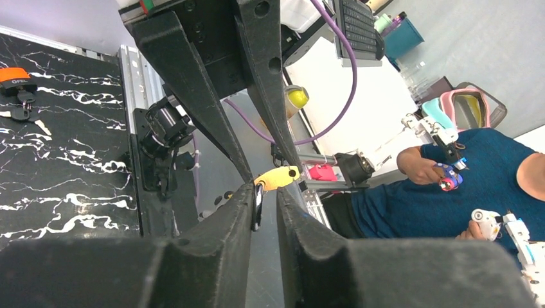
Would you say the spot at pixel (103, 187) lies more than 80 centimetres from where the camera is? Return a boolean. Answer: False
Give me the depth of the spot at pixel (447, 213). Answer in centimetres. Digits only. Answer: 88.1
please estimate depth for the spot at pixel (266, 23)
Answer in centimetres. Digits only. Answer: 13.7
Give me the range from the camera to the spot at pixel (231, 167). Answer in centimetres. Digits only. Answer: 73.4
